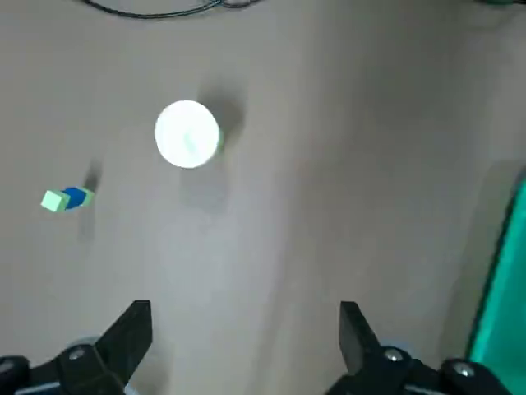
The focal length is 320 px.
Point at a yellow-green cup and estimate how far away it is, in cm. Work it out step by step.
Location: (187, 134)
Opposite edges: (171, 104), (202, 164)
Apparent size = √((202 - 171)² + (164 - 104)²) = 68 px
Real size ≈ 7.6 cm
Depth = focal length · real size / apparent size = 320 · 7.6 / 68 = 35.8 cm
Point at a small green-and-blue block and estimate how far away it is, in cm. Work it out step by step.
Location: (66, 200)
Opposite edges: (41, 203), (94, 195)
Apparent size = √((94 - 41)² + (203 - 195)²) = 54 px
Real size ≈ 7.4 cm
Depth = focal length · real size / apparent size = 320 · 7.4 / 54 = 43.9 cm
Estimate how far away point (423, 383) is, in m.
0.091
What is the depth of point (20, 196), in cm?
47.5
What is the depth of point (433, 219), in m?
0.450
